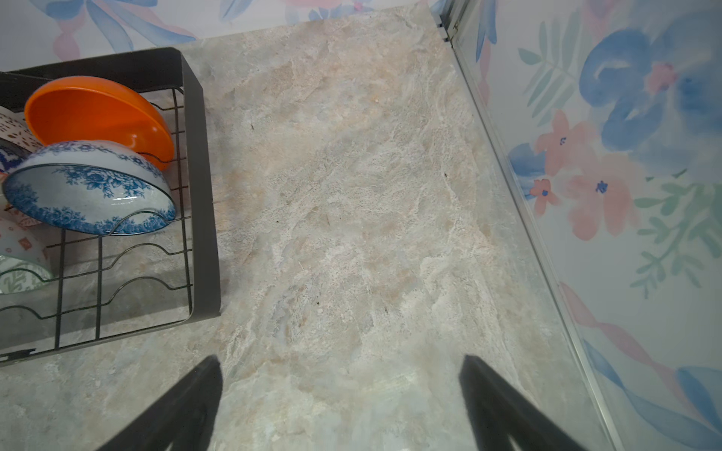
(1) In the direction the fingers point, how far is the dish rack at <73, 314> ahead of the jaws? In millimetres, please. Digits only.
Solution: 146
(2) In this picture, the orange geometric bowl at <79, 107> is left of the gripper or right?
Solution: left
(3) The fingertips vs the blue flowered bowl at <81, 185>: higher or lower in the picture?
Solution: Lower
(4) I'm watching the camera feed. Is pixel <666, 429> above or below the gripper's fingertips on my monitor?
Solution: Below
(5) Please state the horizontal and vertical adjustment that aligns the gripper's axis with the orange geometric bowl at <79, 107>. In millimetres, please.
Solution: left: 265 / up: 75
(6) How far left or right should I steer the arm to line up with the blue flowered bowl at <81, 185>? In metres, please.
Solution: left: 0.278
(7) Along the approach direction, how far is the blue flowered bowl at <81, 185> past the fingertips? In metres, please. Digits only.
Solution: 0.189
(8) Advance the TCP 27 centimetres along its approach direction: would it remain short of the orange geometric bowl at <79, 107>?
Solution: No
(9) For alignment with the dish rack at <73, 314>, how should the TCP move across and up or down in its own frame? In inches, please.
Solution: left: 12.0 / down: 4.7
